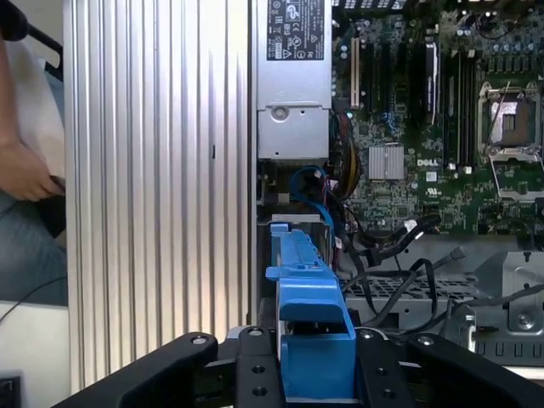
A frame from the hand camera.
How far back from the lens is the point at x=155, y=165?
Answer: 47.5 centimetres
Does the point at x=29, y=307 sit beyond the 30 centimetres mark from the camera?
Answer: yes
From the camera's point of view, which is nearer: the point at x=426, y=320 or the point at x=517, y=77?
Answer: the point at x=426, y=320
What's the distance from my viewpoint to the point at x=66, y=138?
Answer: 48.0 centimetres
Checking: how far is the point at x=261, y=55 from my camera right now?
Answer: 29.5 centimetres
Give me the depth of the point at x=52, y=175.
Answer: 64.2 centimetres
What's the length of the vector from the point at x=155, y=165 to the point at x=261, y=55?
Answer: 24.9 centimetres
